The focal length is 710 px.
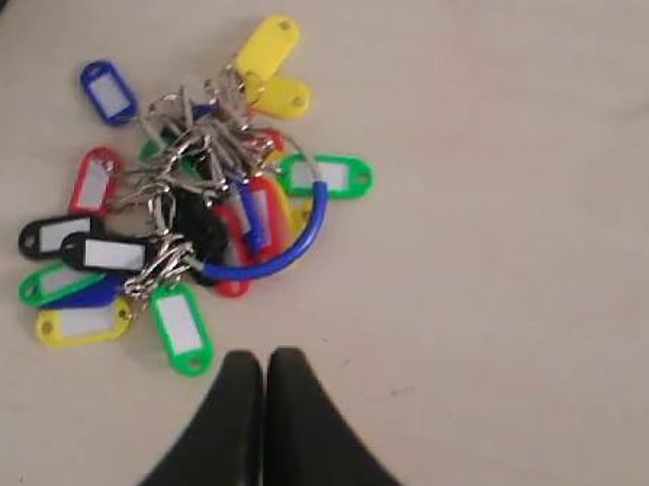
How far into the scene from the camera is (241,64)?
379mm

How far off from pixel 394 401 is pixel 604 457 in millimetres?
86

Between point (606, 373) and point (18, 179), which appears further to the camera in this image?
point (18, 179)

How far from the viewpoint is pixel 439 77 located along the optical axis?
376 mm

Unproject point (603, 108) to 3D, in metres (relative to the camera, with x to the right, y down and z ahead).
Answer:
(0.136, -0.066, 0.362)

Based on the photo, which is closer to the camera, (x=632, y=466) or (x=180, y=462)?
(x=180, y=462)

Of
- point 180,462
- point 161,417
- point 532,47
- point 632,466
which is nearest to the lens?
point 180,462

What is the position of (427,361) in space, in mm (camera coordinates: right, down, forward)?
(46, 53, 328)

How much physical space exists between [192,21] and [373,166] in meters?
0.142

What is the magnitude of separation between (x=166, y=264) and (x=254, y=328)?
0.172ft

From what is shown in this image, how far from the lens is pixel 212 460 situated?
0.082 meters

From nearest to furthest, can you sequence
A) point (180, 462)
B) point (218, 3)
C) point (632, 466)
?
1. point (180, 462)
2. point (632, 466)
3. point (218, 3)

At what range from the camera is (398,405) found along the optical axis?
1.060 ft

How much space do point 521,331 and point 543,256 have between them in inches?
1.46

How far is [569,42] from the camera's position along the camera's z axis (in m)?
0.376

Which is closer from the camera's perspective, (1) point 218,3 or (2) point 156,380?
(2) point 156,380

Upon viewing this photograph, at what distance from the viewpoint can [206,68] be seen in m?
0.394

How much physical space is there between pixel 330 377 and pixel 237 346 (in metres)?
0.046

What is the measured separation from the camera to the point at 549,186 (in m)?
0.350

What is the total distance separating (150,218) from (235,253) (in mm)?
52

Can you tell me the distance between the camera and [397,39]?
387 millimetres

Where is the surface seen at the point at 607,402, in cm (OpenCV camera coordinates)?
(11.8, 6.6, 31.6)

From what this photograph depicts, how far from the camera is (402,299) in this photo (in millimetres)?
338
